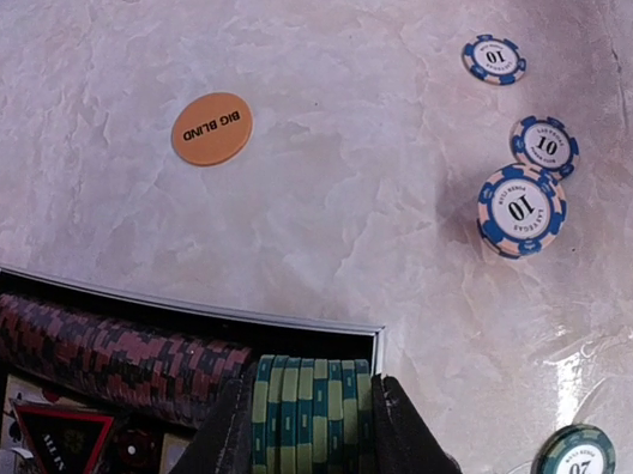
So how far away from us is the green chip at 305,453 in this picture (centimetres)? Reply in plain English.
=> The range from the camera to the green chip at 305,453 is 7 cm.
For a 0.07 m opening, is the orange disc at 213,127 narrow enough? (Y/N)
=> Y
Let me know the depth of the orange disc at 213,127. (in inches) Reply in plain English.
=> From the viewpoint of this photo, the orange disc at 213,127 is 9 in away.
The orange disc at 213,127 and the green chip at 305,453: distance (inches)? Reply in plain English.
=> The direct distance between the orange disc at 213,127 and the green chip at 305,453 works out to 8 in.
